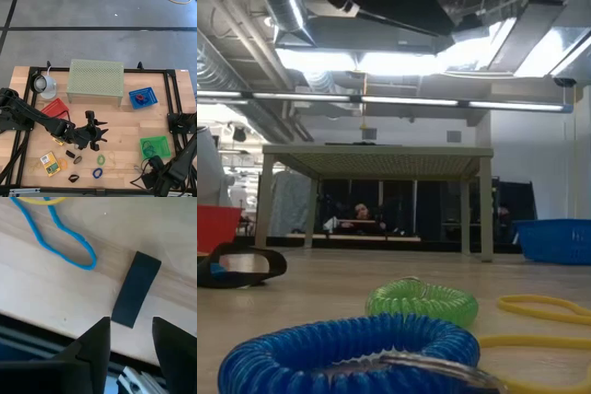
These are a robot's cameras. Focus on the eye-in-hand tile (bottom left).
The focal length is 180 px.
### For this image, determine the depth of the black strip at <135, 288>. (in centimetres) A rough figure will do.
13 cm

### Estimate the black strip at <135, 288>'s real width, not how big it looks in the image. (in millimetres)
20 mm

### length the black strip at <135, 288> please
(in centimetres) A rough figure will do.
6 cm

